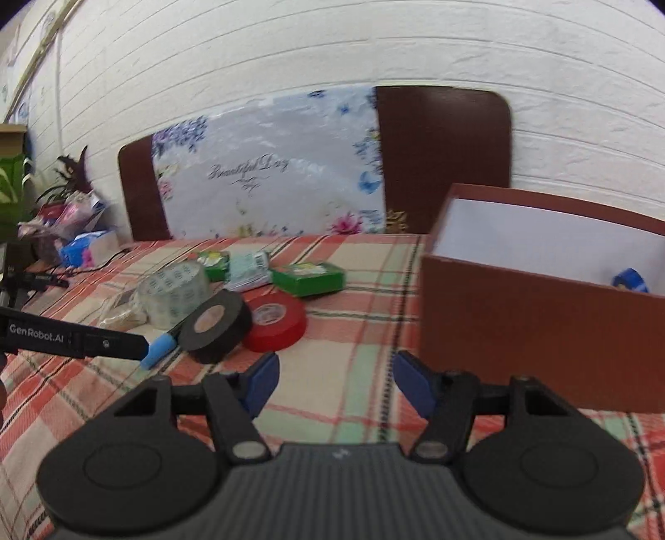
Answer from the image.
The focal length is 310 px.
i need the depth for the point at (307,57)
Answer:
38.8 centimetres
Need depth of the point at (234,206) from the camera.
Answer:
52.4 centimetres
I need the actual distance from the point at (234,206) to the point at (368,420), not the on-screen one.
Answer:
46.2 centimetres
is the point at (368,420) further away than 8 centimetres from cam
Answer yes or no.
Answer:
Yes
